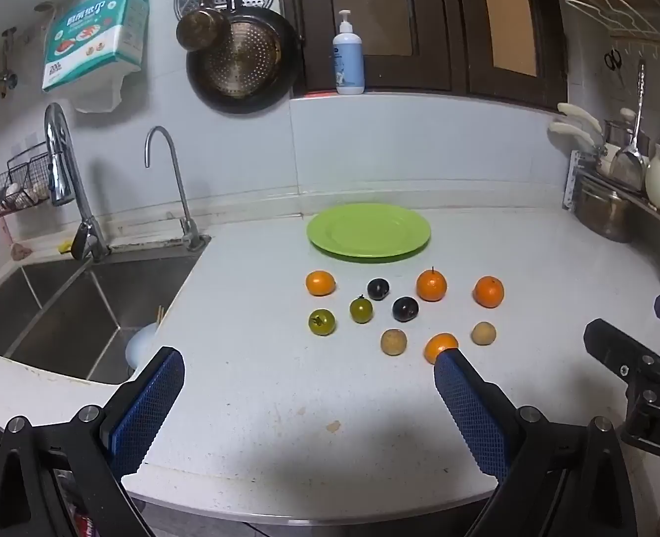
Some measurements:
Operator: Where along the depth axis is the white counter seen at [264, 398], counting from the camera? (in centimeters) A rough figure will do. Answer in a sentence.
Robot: The depth is 26 cm.
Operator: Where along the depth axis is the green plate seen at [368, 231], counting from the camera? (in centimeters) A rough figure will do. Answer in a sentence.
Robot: The depth is 55 cm.
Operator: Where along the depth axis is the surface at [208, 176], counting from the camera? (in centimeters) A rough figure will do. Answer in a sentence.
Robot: The depth is 60 cm.
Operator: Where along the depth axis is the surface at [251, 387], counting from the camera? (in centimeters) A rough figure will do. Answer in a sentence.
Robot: The depth is 28 cm.
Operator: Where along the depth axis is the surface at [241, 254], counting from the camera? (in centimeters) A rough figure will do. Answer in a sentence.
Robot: The depth is 51 cm.
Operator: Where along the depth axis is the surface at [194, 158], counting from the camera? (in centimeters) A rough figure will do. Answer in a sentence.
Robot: The depth is 58 cm.
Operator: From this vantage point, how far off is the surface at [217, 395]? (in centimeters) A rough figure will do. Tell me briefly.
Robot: About 27 cm.
